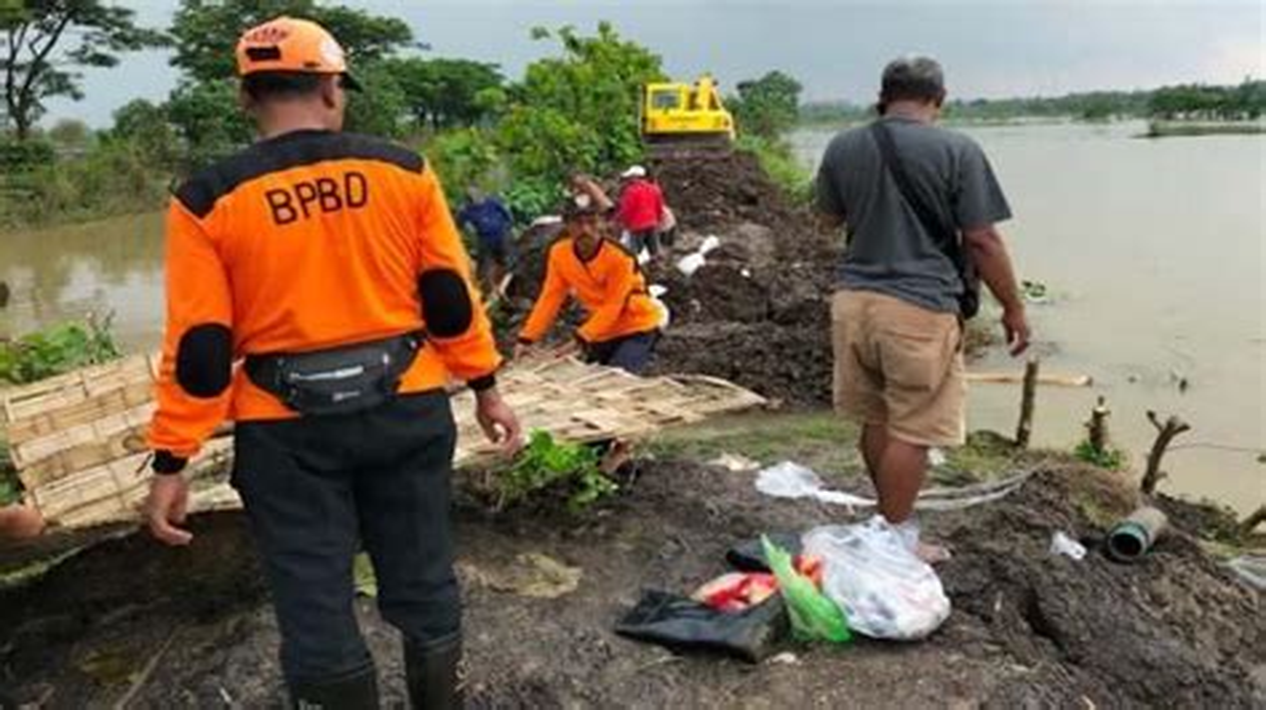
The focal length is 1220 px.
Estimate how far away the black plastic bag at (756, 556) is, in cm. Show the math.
Edges: (726, 560), (801, 542)
Physical size ~ 26.1 cm
Size in the image = sqrt((801 - 726)**2 + (560 - 542)**2) = 77 px
Distance from the camera = focal length * physical size / size in the image = 1220 * 26.1 / 77 = 413.5 cm
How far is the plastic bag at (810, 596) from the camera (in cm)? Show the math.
Edges: (766, 535), (806, 639)
Physical size ~ 32.8 cm
Size in the image = sqrt((806 - 766)**2 + (639 - 535)**2) = 111 px
Distance from the camera = focal length * physical size / size in the image = 1220 * 32.8 / 111 = 360.5 cm
